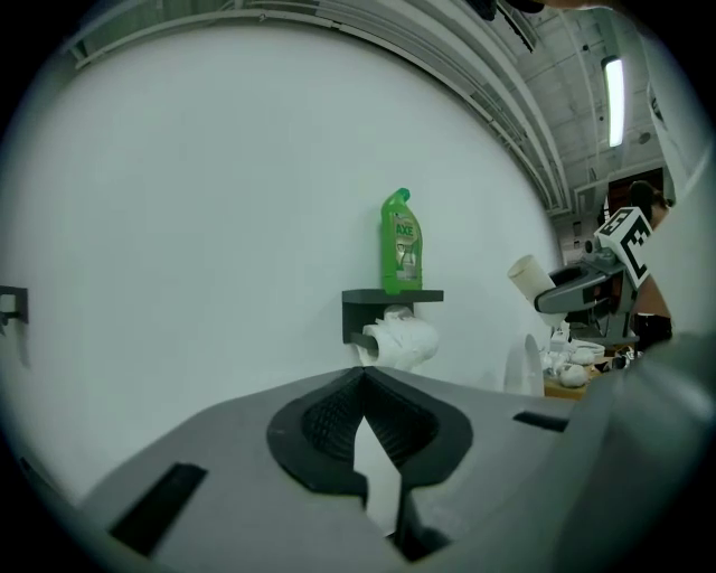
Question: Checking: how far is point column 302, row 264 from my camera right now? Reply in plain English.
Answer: In camera coordinates, point column 302, row 264 has a depth of 28.7 centimetres.

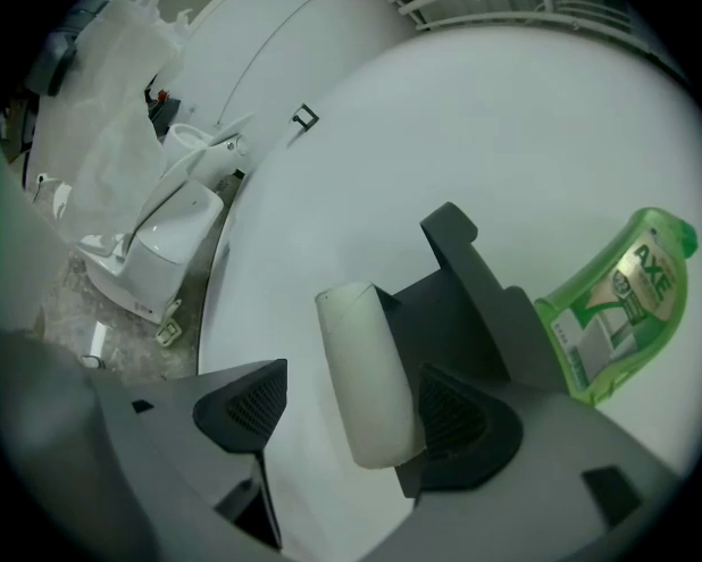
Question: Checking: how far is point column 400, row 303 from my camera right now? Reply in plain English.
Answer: In camera coordinates, point column 400, row 303 has a depth of 17.8 centimetres.

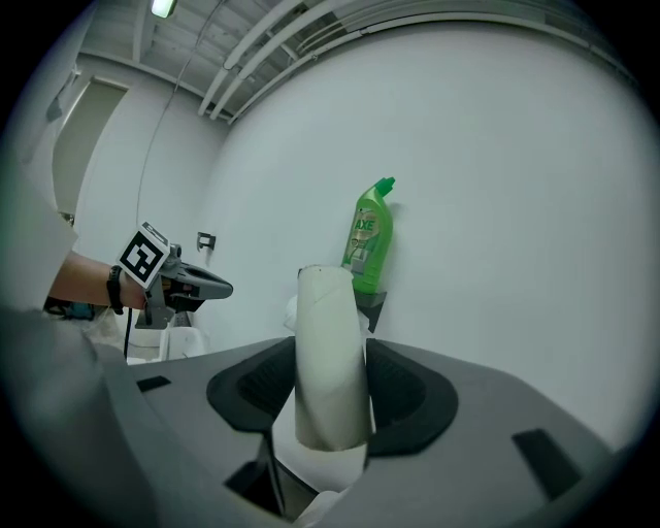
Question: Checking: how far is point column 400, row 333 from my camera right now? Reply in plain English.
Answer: In camera coordinates, point column 400, row 333 has a depth of 27.9 centimetres.

